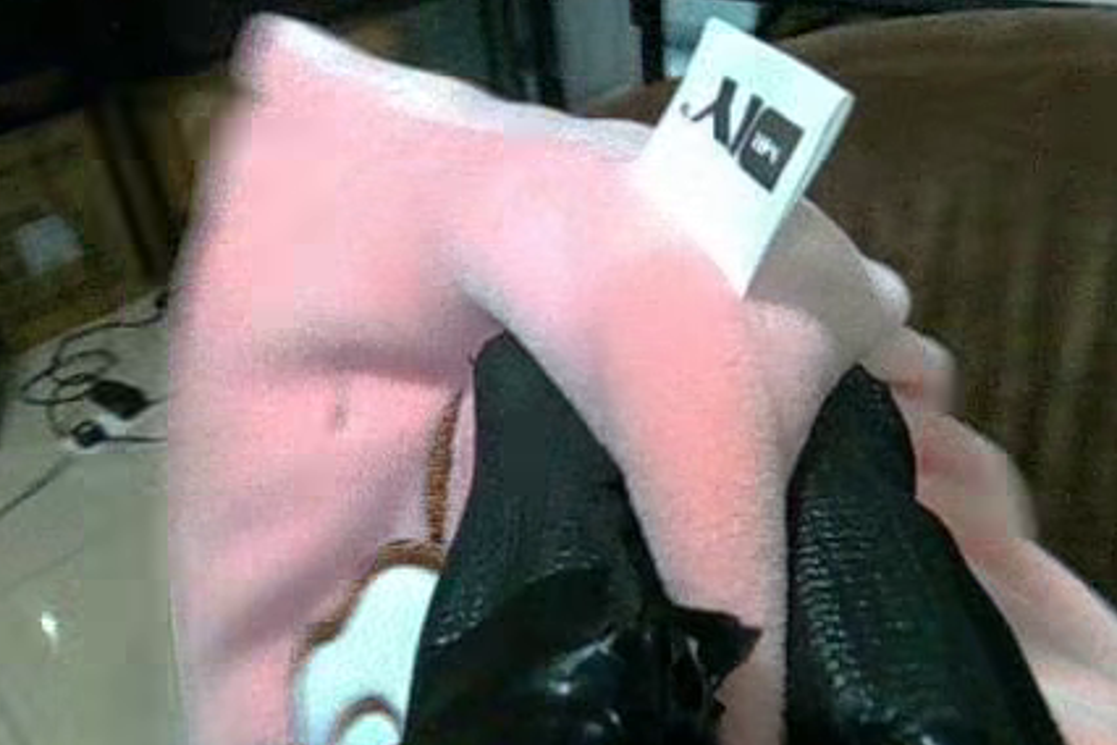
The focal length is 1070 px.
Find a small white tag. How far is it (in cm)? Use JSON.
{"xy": [748, 140], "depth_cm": 7.1}
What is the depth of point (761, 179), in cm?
6.9
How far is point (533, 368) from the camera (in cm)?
8.0
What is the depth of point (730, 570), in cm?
6.1
